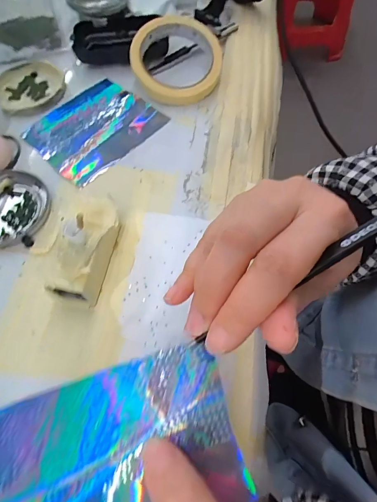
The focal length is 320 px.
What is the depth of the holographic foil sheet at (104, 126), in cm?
33.3
